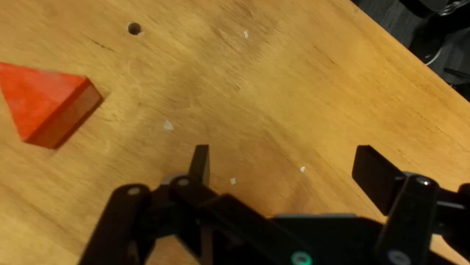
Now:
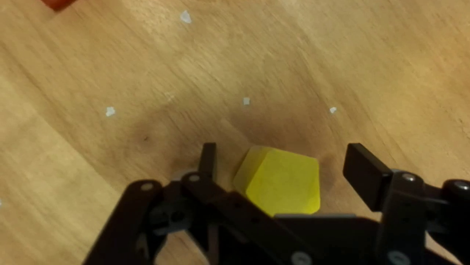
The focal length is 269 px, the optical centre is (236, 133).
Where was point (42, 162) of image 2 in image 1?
out of view
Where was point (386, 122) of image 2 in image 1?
[345, 167]
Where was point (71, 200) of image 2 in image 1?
out of view
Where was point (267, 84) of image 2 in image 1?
[245, 162]
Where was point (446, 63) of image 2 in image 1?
[376, 109]
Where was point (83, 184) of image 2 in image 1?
out of view
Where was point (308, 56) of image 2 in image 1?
[272, 130]
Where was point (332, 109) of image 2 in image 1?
[302, 169]
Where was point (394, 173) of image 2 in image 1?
on the gripper
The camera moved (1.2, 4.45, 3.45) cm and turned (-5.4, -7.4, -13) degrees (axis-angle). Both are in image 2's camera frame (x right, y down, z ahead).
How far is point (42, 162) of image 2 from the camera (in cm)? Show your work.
Same point in image 1: out of view, so can't triangulate
Depth by eye: about 17.8 cm
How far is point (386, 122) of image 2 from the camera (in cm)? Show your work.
Same point in image 1: (345, 167)
Lens distortion: small
Corrected for the turn = (345, 167) rotated by (5.4, 7.4, 13) degrees = (378, 172)
Shift in y = 172 - 122 = 50 px
Pixels from centre = 172 - 133 = 39 px
Depth = (focal length * move down - pixels from centre * move ahead) / shift = (269 * 4.45 - 39 * 3.45) / 50 = (1197.05 - 134.55) / 50 = 1062.5 / 50 = 21.2 cm
